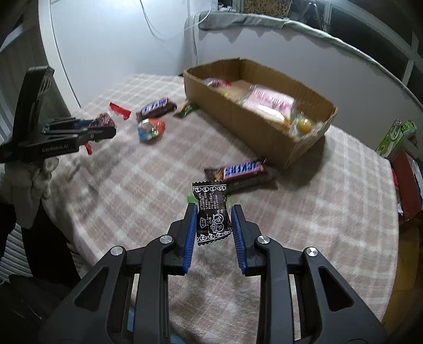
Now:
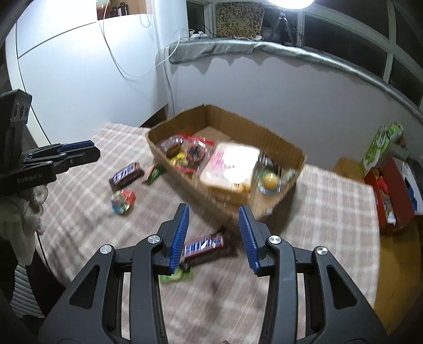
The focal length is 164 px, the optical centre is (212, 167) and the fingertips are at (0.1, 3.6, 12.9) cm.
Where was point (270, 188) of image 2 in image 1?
[304, 131]
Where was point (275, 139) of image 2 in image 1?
[308, 92]
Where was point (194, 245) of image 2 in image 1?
[235, 168]
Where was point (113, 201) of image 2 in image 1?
[141, 128]
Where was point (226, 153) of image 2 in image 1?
[265, 93]
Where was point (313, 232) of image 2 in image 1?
[344, 180]
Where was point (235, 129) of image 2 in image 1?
[270, 81]
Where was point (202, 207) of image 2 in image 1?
[240, 139]
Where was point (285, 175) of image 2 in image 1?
[316, 125]
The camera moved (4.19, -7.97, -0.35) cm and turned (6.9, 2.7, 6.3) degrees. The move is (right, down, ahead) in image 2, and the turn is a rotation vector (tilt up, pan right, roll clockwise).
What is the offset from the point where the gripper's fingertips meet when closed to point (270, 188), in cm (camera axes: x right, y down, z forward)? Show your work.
In image 1: (304, 131)
Lens distortion: too large to triangulate
Depth by eye ~ 25.0 cm
Right of the camera ~ 9.5 cm
Down from the camera ~ 3.4 cm
From the fingertips = (right, down, depth) - fingertips = (9.5, 3.4, 25.0) - (0.1, 3.6, 12.9) = (9.4, -0.2, 12.1) cm
Between the fingers? no
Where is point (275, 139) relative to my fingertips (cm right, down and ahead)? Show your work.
In image 1: (308, 92)
Lens distortion: too large to triangulate
Depth by eye ~ 27.6 cm
Right of the camera ~ 11.4 cm
Down from the camera ~ -5.0 cm
From the fingertips = (right, down, depth) - fingertips = (11.4, -5.0, 27.6) - (0.1, 3.6, 12.9) = (11.3, -8.6, 14.7) cm
Between the fingers? no
